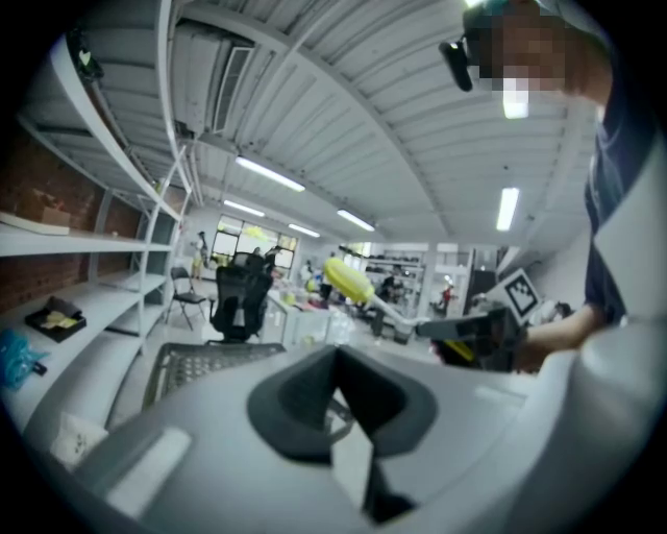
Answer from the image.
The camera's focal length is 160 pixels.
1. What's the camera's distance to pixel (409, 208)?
roughly 3.12 m
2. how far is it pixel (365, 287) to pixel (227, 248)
roughly 5.57 m
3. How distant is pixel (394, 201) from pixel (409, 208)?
roughly 0.38 m
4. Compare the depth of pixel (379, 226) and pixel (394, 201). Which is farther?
pixel (379, 226)
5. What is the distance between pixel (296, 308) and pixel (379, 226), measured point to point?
roughly 3.73 m
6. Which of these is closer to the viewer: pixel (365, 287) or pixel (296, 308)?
pixel (365, 287)
